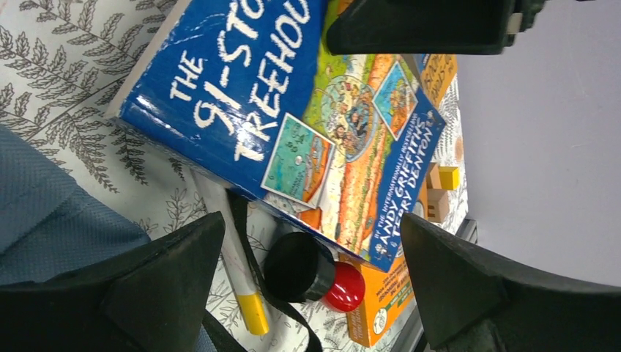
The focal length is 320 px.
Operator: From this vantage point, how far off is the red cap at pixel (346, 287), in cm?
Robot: 21.8 cm.
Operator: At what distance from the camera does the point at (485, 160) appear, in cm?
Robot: 52.1 cm.
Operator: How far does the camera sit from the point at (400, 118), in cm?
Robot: 21.6 cm.
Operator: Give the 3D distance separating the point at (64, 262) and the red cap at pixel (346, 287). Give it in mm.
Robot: 163 mm.
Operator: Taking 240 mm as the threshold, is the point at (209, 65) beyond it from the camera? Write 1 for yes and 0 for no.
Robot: 0
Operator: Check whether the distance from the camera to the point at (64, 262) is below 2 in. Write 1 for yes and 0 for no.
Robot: 0
